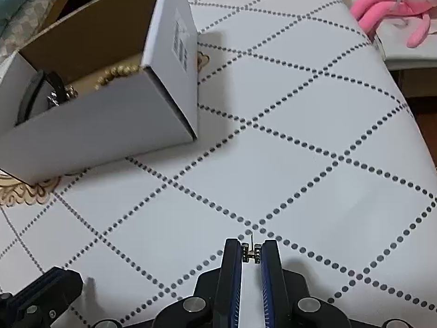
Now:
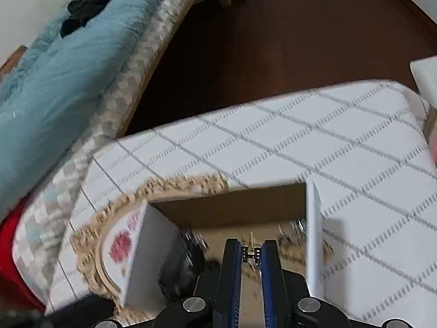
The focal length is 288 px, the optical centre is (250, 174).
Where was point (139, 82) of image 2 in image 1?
[45, 8]
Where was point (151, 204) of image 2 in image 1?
[21, 54]
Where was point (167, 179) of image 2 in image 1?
hidden
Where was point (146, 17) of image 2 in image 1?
out of view
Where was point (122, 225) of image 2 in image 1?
hidden
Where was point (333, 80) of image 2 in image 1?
hidden
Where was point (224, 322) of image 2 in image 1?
on the gripper
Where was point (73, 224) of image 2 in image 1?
out of view
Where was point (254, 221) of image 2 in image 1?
[123, 52]
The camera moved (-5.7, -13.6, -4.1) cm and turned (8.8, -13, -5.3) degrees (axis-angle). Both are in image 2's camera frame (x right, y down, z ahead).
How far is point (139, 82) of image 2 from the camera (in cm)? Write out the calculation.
In image 1: (45, 8)
Lens distortion: too large to triangulate
Depth by eye ≈ 74.1 cm
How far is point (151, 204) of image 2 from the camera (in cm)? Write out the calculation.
In image 1: (21, 54)
Lens distortion: too large to triangulate
Depth by eye ≈ 30.3 cm
